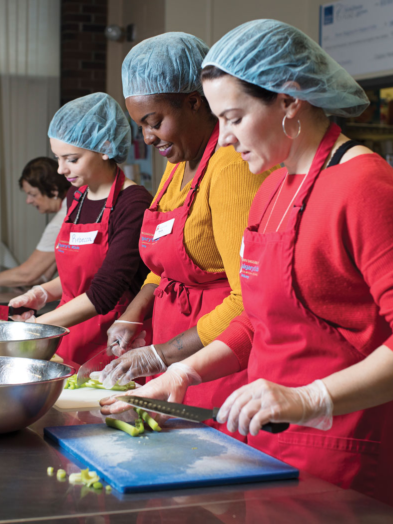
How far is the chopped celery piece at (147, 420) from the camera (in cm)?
127.4
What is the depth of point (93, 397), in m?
1.53
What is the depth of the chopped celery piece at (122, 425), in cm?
125.2
